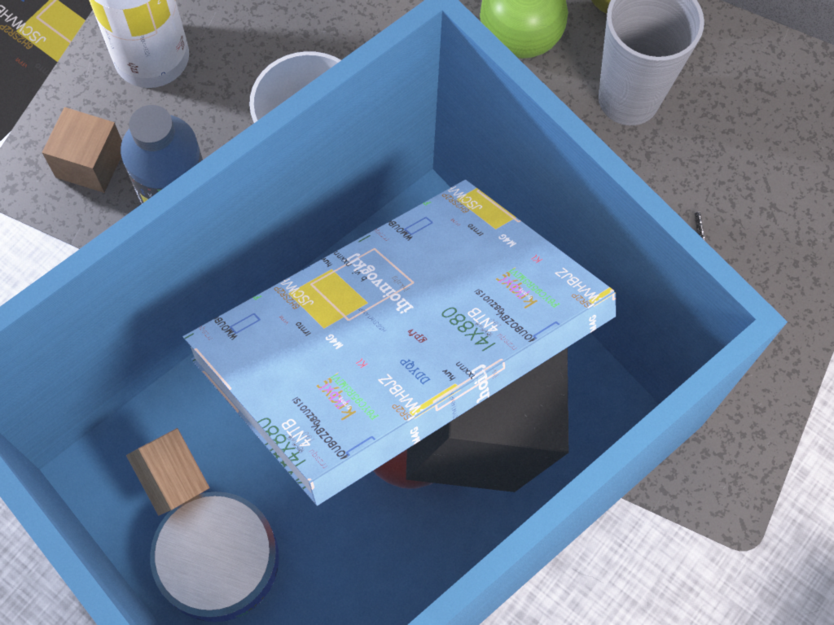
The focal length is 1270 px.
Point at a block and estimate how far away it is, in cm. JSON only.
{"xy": [168, 471], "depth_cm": 85.3}
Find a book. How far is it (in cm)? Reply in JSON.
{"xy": [397, 336], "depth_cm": 74.5}
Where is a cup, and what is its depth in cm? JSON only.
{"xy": [638, 74], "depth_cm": 94.2}
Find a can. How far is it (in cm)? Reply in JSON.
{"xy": [214, 557], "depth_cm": 86.0}
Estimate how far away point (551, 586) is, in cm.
89.5
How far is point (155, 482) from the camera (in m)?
0.848
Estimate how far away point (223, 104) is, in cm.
102.8
